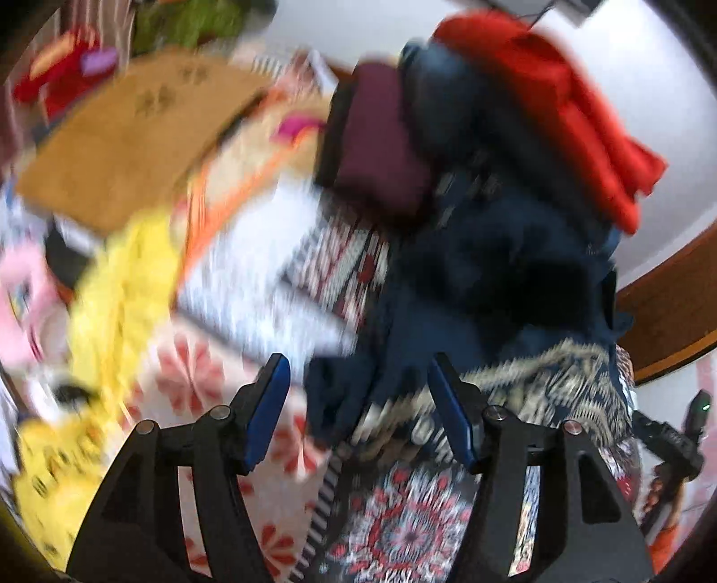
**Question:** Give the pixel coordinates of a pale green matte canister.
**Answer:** no pale green matte canister in view

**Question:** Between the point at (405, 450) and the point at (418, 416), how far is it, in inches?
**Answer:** approx. 0.9 inches

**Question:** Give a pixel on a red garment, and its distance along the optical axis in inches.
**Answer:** (560, 103), 3.6 inches

